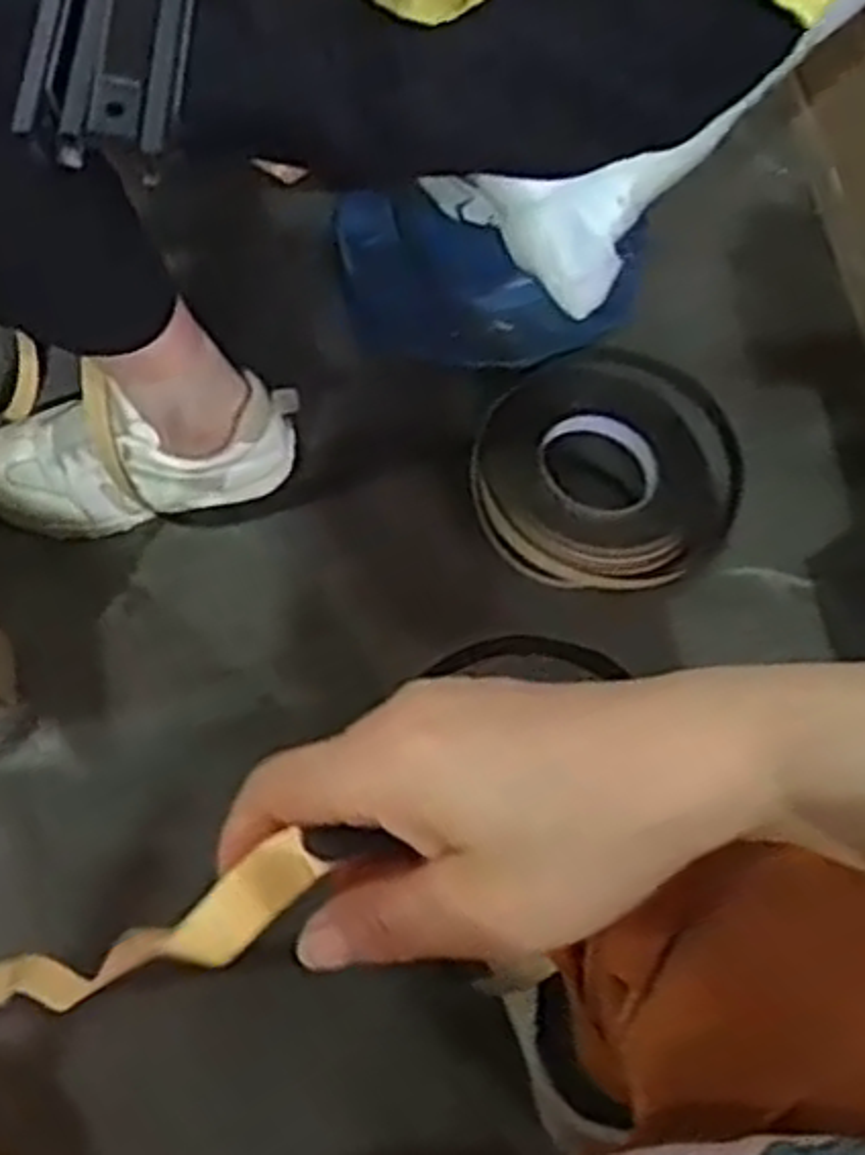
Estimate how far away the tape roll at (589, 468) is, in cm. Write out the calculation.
Opposite edges: (469, 468), (744, 470)
Real size ≈ 19.0 cm
Size in pixels = √((744 - 469)² + (470 - 468)²) = 275 px
Focal length ≈ 1230 px
Distance from the camera = focal length × real size / size in pixels = 1230 × 19.0 / 275 = 85.0 cm
